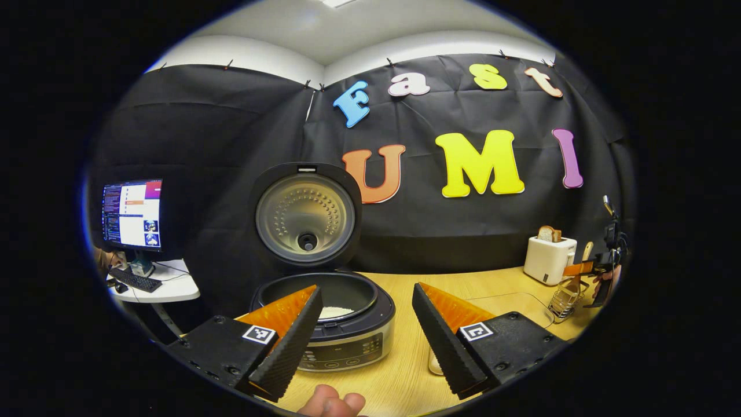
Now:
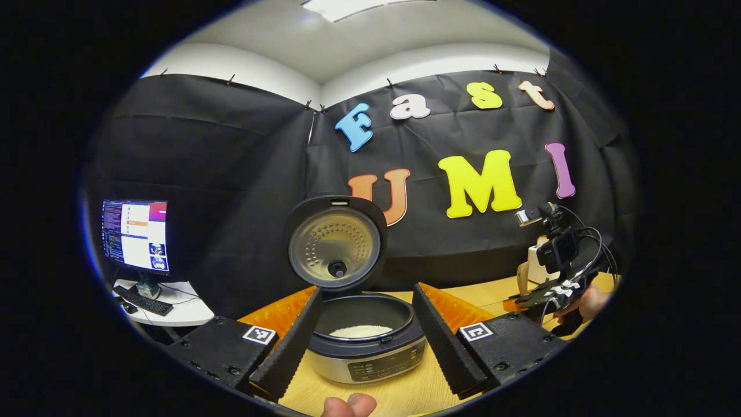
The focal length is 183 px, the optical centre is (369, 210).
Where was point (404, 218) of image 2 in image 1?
[397, 195]
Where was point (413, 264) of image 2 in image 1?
[403, 245]
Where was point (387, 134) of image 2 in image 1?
[384, 110]
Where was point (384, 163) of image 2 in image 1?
[379, 139]
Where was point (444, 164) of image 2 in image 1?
[442, 141]
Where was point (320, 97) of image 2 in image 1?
[322, 77]
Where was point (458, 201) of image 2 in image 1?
[454, 180]
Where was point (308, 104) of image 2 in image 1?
[307, 83]
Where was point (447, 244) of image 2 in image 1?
[440, 226]
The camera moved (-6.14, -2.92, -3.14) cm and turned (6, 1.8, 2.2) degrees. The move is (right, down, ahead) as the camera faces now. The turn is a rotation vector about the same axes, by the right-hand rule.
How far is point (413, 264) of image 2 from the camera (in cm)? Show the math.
Same point in image 1: (403, 245)
Lens distortion: too large to triangulate
Depth ≈ 70.2 cm
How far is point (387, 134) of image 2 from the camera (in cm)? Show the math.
Same point in image 1: (384, 110)
Lens distortion: too large to triangulate
Depth ≈ 85.1 cm
